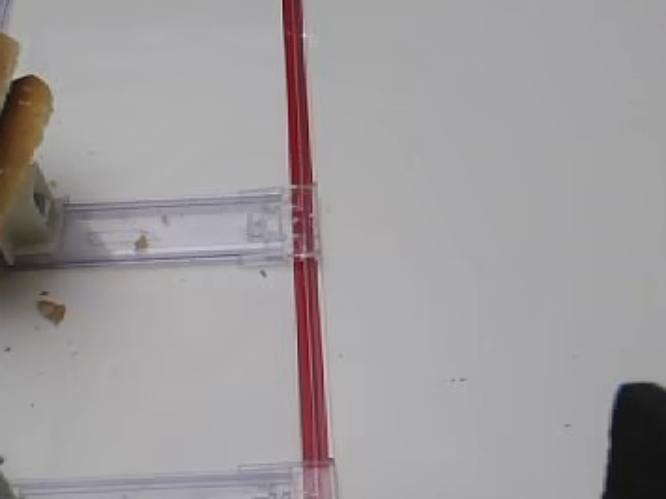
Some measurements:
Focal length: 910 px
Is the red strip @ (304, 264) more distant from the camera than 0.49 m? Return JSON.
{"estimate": false}
